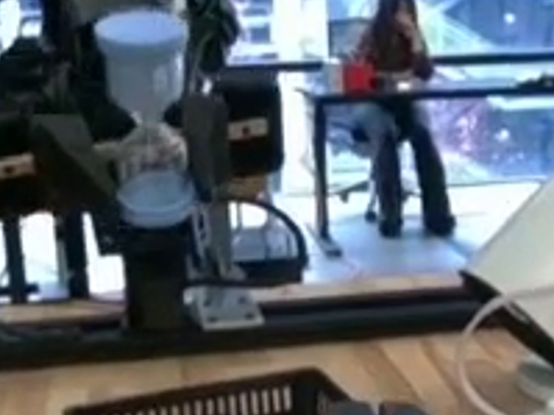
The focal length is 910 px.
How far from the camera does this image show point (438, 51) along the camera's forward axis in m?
4.615

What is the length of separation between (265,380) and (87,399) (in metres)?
0.181

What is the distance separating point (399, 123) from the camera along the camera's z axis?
13.564ft

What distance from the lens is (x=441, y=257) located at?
362.3cm

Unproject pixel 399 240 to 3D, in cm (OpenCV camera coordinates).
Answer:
(53.1, 15.0, 391.8)

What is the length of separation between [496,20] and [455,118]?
0.552 m

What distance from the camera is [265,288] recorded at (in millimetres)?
846

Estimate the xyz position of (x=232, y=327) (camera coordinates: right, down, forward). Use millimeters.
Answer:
(-36, 100, 744)

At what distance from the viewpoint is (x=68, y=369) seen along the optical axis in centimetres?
72.4

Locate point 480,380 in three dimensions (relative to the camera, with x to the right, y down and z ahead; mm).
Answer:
(151, 129, 661)

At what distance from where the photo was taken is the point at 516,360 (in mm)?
697

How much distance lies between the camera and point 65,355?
2.401ft

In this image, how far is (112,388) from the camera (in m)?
0.680

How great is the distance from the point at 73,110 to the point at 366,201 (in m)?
3.759

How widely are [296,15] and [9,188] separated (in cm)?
413.0

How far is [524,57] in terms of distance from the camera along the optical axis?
468.4 cm

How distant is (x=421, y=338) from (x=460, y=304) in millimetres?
55
